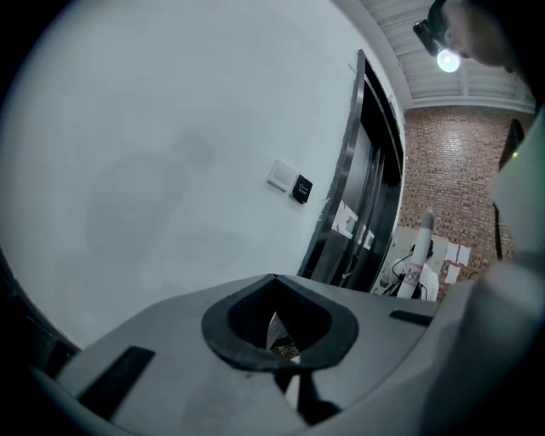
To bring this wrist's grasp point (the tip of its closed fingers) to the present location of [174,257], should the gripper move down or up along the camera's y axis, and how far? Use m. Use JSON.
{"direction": "down", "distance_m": 0.062}

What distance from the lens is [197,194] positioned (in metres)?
0.309

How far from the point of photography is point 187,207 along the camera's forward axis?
11.84 inches

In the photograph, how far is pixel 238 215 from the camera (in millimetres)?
382

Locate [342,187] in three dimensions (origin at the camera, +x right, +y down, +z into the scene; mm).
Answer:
(335, -142, 580)

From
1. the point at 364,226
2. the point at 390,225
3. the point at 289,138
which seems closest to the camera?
the point at 289,138

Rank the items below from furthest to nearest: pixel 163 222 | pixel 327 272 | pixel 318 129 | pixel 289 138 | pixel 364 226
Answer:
pixel 364 226, pixel 327 272, pixel 318 129, pixel 289 138, pixel 163 222

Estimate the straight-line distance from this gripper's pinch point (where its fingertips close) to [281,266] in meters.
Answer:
0.434

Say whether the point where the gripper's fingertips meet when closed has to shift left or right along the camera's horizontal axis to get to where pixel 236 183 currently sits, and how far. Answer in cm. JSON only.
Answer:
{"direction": "left", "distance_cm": 11.9}

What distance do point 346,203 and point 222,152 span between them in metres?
1.090

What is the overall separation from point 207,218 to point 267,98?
440 millimetres

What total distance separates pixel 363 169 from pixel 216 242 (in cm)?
150.8

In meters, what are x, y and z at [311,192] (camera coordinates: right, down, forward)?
(0.155, -0.100, 0.525)

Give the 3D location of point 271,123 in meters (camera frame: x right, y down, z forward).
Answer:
(-0.011, -0.313, 0.374)

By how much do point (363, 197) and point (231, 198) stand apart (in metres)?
1.458

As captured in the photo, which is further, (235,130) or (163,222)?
(235,130)

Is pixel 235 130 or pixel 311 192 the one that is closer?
pixel 235 130

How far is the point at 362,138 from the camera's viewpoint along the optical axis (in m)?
1.085

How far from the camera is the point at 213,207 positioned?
338 mm

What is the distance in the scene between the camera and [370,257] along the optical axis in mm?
1916

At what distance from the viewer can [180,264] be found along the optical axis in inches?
12.23

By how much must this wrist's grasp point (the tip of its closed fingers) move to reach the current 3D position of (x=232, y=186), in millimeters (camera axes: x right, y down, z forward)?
(-130, -139, 245)

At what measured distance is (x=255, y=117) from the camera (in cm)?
34.3

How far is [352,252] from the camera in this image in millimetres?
1231

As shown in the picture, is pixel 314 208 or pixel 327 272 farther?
pixel 327 272

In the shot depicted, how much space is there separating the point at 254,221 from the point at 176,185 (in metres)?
0.248

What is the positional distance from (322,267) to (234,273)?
0.890 meters
